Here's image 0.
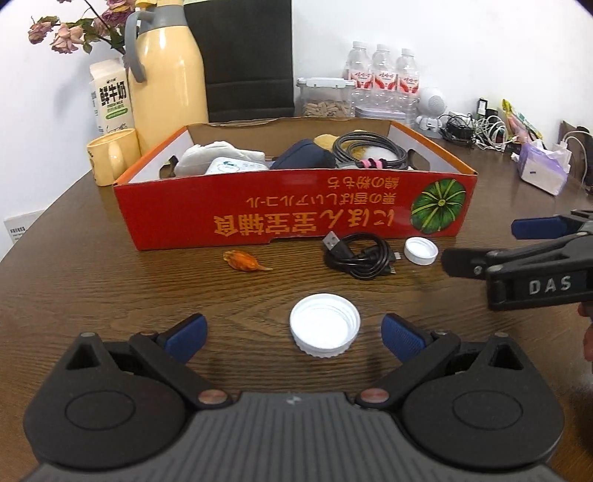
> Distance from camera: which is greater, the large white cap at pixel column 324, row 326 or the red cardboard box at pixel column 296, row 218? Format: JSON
{"value": "red cardboard box"}
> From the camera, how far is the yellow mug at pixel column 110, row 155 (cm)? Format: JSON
{"value_cm": 33.3}
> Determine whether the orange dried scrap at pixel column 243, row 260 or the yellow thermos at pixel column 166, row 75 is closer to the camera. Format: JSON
{"value": "orange dried scrap"}
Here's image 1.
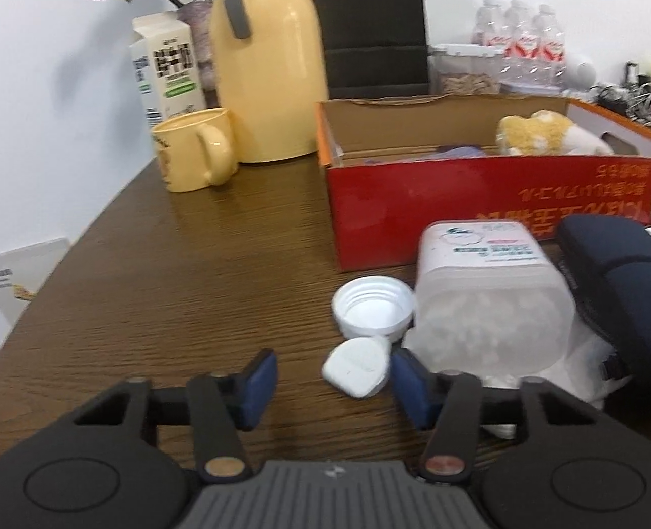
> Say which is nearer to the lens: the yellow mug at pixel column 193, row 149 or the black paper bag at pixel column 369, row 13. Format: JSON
{"value": "yellow mug"}
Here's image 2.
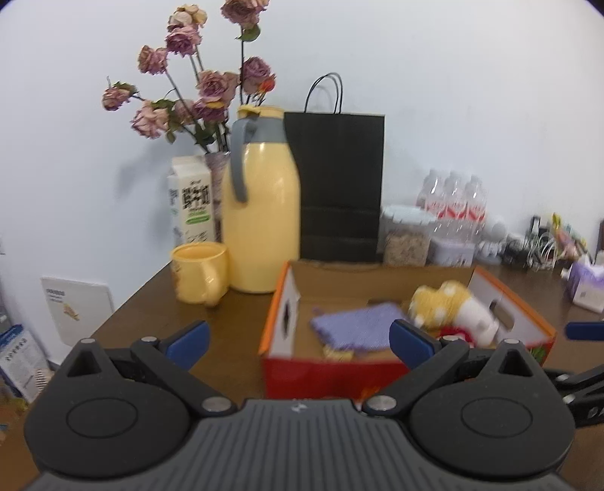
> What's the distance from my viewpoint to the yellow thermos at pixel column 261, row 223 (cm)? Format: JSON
{"value_cm": 44.7}
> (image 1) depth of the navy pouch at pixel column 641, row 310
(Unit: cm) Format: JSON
{"value_cm": 10.8}
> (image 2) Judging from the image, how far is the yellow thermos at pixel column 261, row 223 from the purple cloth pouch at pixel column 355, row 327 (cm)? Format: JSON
{"value_cm": 21.6}
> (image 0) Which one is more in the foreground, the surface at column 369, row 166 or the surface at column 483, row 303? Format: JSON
{"value": "surface at column 483, row 303"}
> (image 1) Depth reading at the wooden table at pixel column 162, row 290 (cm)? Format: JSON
{"value_cm": 25.0}
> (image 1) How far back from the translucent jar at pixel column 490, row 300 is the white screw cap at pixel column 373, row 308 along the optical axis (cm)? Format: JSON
{"value_cm": 5.5}
